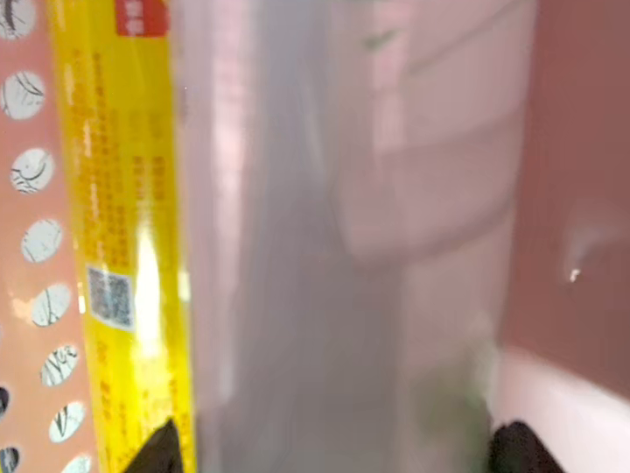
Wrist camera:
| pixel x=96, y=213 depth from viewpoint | 10.8 centimeters |
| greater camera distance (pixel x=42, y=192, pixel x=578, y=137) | pixel x=42, y=192 |
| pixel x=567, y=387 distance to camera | 11.4 centimeters |
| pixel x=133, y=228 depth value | 10.5 centimeters |
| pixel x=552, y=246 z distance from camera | 10.5 centimeters |
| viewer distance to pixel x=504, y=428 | 9.7 centimeters |
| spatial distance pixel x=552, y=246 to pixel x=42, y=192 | 9.9 centimeters |
